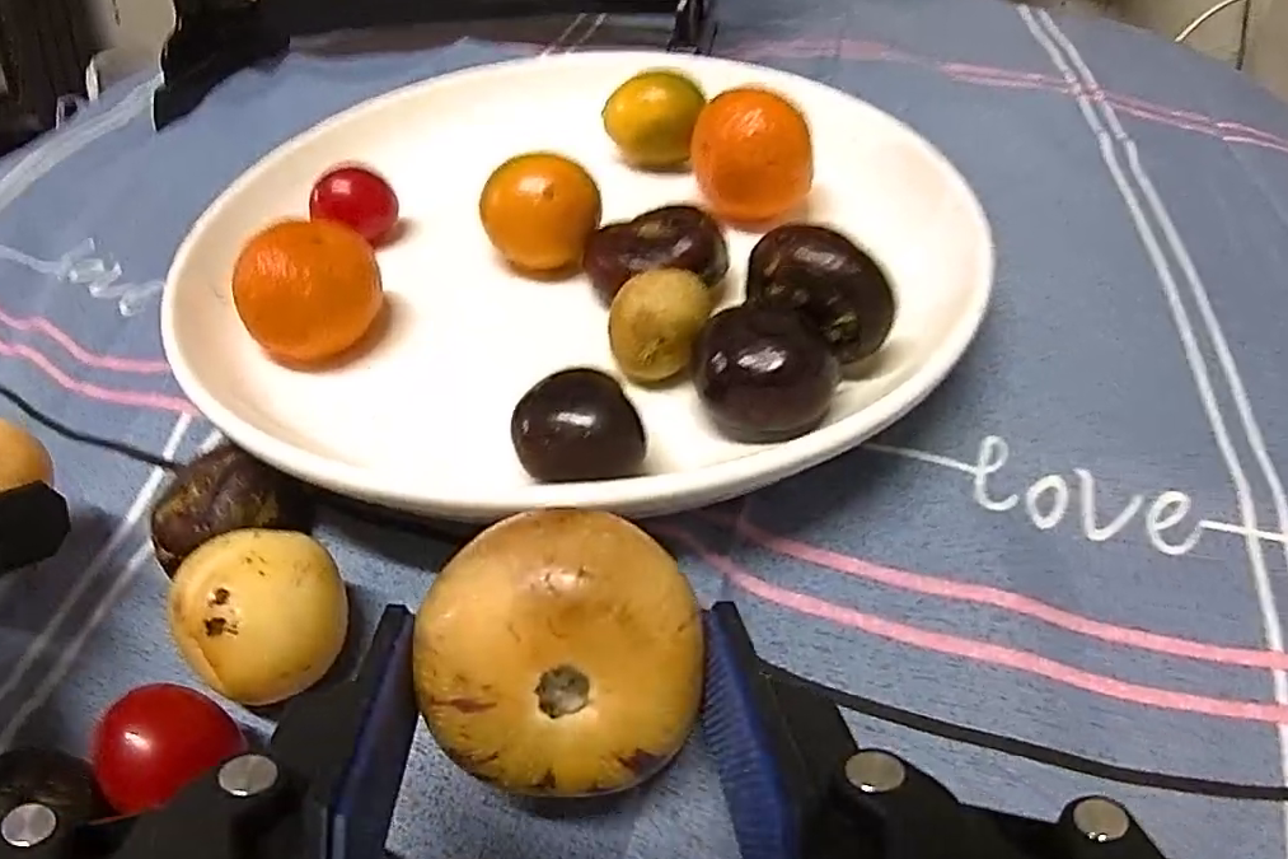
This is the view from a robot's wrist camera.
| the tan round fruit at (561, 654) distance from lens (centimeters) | 10.2 |
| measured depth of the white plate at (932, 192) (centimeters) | 22.6 |
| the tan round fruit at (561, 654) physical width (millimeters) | 42 |
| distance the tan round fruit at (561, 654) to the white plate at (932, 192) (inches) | 8.0 |
